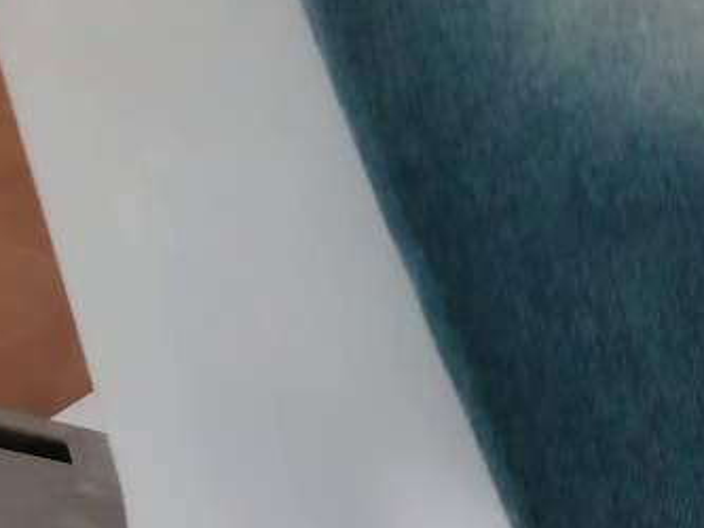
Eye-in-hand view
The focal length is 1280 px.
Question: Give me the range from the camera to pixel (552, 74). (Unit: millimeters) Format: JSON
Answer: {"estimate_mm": 251}

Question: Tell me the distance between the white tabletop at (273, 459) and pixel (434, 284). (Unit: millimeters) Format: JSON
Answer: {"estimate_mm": 49}

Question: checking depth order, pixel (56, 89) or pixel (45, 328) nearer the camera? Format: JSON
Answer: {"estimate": "pixel (56, 89)"}

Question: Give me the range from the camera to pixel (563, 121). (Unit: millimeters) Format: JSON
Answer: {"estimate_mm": 247}

